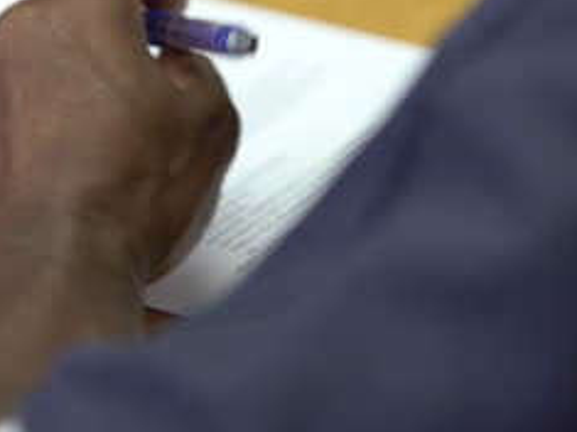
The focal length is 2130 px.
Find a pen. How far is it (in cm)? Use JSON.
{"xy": [197, 33], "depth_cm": 76.6}
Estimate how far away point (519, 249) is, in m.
0.487
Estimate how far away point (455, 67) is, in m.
0.508
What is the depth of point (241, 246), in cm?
78.0
